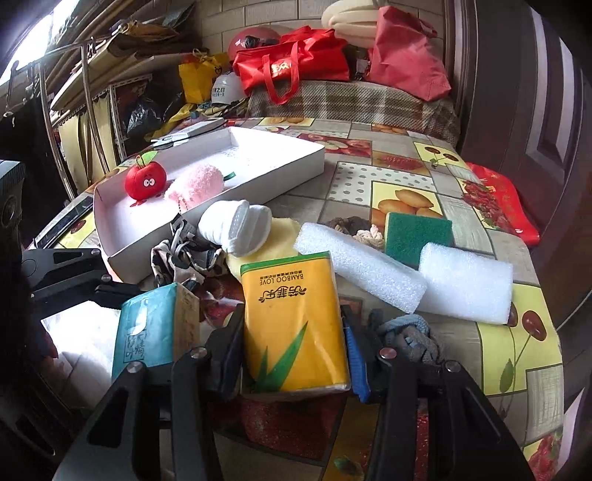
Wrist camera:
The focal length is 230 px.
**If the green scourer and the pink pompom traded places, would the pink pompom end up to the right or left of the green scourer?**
right

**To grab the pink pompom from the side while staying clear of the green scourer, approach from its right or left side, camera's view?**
left

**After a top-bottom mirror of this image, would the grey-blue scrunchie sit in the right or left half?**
right

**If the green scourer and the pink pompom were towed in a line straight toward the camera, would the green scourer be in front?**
yes

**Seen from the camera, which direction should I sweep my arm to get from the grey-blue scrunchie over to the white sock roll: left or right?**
left

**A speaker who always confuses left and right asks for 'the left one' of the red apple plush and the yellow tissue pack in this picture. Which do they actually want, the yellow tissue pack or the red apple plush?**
the yellow tissue pack

